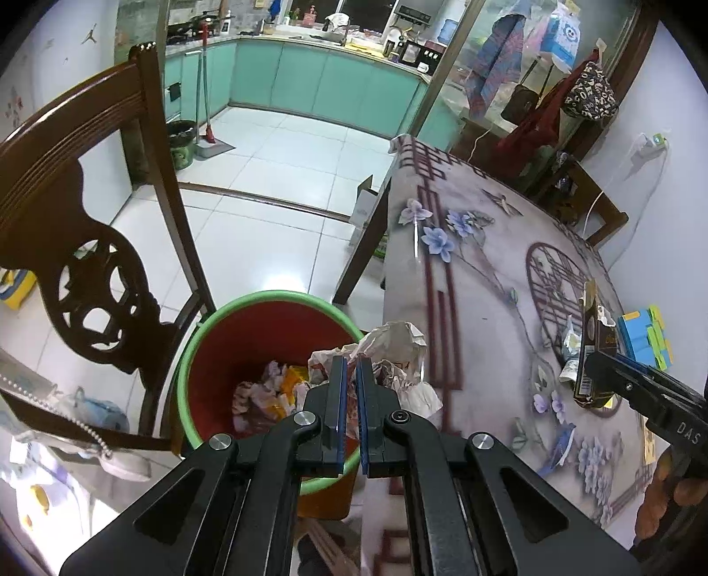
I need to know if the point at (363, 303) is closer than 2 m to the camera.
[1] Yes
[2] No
1

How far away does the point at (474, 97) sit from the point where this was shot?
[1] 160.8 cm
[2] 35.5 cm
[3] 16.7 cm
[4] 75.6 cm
4

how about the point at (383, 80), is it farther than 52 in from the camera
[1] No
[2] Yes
2

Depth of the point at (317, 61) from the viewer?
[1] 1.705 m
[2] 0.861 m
1

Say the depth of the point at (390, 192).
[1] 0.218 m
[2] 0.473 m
2

